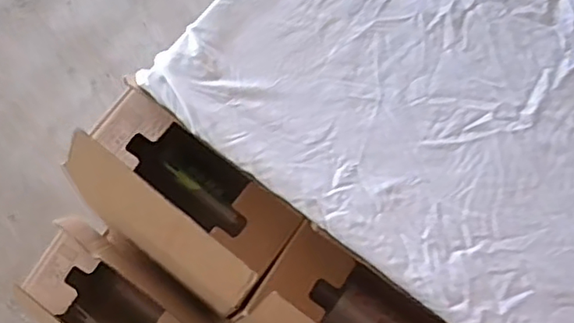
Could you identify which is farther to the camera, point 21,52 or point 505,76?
point 21,52

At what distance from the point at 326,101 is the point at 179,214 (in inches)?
6.86

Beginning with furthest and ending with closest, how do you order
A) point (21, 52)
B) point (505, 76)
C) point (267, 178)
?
point (21, 52), point (505, 76), point (267, 178)

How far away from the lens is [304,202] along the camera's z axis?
1.768ft

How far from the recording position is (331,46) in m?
0.60

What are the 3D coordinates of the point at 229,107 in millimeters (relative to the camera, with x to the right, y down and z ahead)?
(-55, -50, 551)

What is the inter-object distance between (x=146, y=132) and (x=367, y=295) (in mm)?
314

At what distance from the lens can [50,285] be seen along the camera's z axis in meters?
0.68

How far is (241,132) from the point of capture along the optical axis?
547 mm

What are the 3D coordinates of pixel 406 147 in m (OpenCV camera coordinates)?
(0.105, -0.012, 0.577)

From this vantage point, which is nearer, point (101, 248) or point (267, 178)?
point (267, 178)

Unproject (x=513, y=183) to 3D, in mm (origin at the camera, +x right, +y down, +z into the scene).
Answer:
(198, 22, 583)

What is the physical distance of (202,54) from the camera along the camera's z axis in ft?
1.86

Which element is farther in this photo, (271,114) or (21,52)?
(21,52)

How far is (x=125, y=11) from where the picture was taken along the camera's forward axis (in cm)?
137.1

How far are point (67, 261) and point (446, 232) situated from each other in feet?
1.43

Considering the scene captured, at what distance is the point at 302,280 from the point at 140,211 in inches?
6.78

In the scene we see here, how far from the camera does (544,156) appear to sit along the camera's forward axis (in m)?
0.60

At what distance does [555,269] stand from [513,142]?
11.9cm

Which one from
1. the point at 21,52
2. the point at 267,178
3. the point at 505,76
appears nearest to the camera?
the point at 267,178

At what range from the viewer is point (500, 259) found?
555 mm

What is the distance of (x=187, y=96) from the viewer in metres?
0.54
